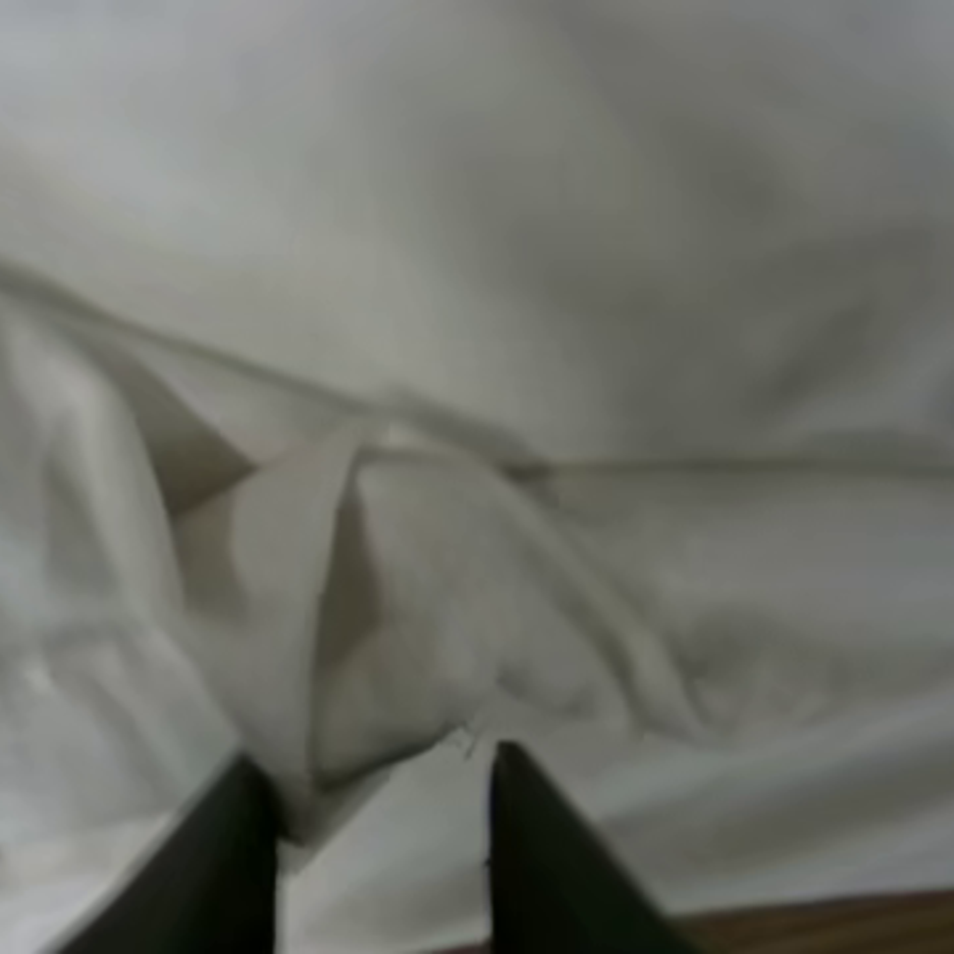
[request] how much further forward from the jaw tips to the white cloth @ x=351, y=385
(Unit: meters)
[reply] 0.042 m
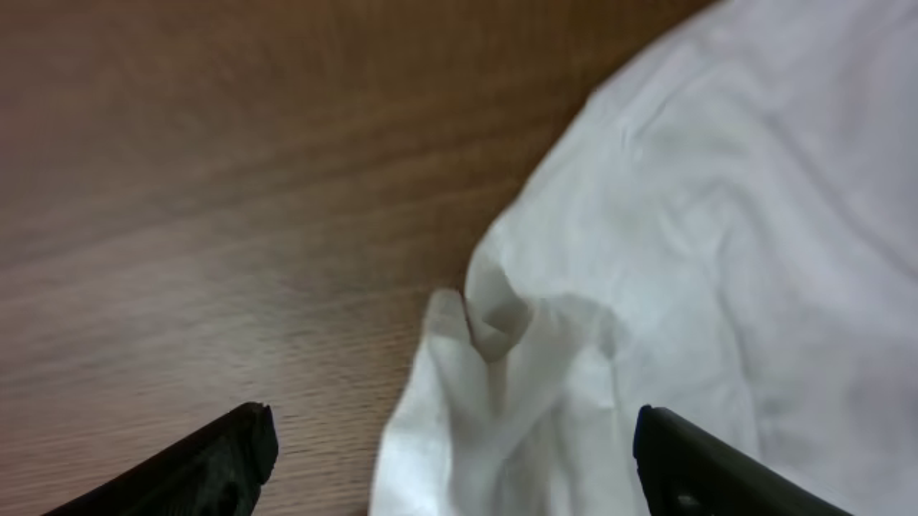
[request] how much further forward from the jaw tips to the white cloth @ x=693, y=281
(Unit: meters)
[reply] 0.047 m
